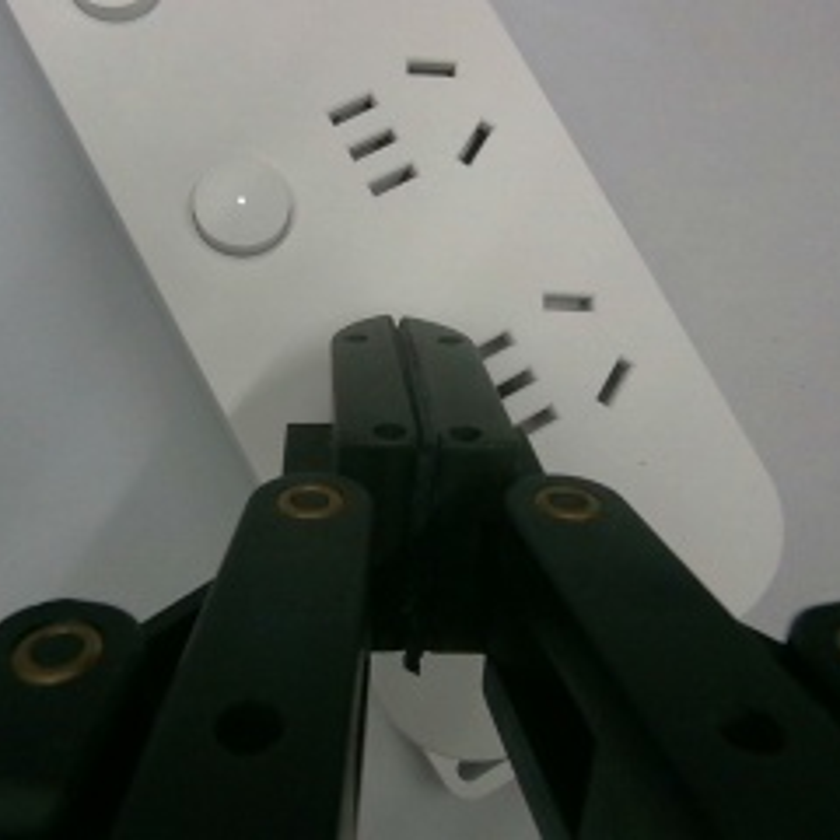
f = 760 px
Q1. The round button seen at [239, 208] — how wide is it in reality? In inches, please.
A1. 0.6 in

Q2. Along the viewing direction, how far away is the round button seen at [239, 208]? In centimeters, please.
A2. 11.1 cm

